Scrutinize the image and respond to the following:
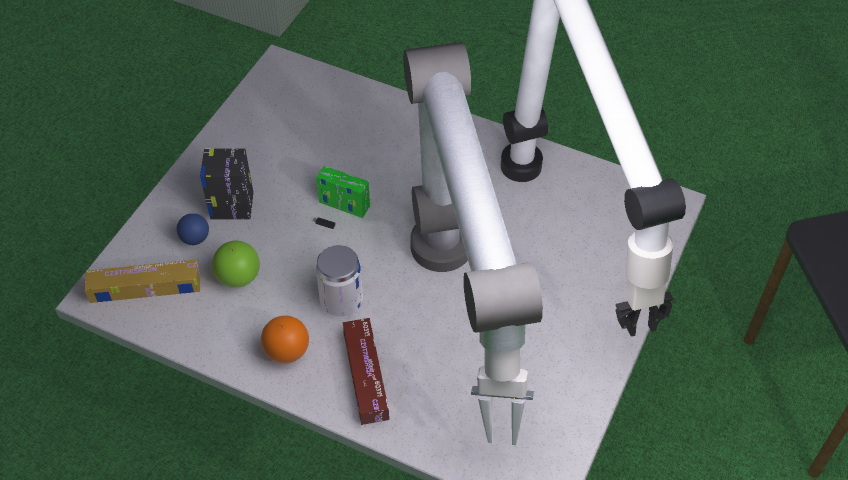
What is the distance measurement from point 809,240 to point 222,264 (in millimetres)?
1346

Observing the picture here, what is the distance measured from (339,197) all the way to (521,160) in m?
0.341

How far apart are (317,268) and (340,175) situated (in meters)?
0.232

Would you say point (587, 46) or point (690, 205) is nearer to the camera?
point (587, 46)

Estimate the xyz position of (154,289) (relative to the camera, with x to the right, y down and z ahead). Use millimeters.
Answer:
(-461, 85, 1933)

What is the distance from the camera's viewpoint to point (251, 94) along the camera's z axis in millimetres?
2244

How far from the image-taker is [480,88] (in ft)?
11.324

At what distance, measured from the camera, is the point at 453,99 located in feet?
5.526

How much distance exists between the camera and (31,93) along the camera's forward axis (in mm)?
3438

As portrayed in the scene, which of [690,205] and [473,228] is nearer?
[473,228]

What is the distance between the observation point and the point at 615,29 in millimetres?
3612

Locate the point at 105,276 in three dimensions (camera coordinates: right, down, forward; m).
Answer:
(-0.543, 0.062, 1.927)

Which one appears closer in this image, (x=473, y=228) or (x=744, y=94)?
(x=473, y=228)

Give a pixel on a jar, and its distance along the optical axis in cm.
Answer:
(339, 280), 184.1 cm

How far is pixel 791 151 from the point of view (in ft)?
10.815

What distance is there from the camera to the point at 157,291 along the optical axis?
1938 mm

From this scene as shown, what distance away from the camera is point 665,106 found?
3406mm

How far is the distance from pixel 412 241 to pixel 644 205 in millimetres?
553
